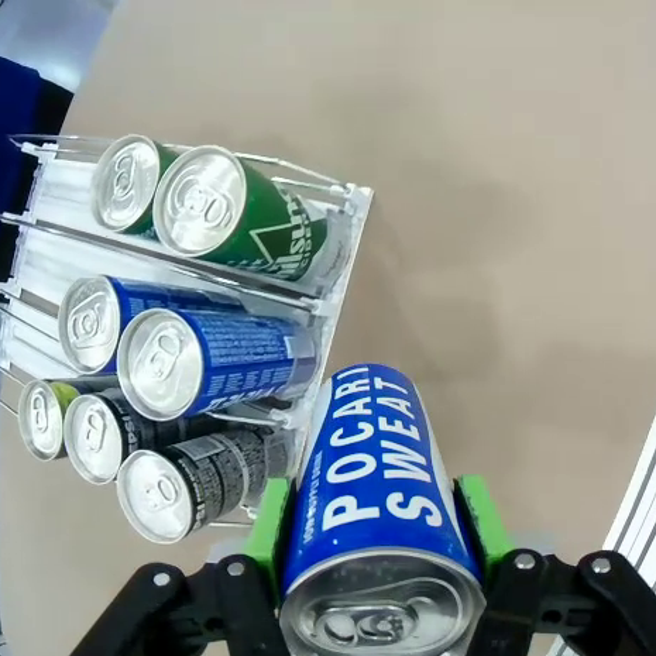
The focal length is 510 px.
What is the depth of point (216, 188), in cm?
20.7
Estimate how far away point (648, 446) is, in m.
0.42
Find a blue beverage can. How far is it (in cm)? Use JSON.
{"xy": [189, 363], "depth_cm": 21.3}
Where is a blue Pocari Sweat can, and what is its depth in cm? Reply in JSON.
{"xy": [381, 574], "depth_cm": 10.1}
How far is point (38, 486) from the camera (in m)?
0.44
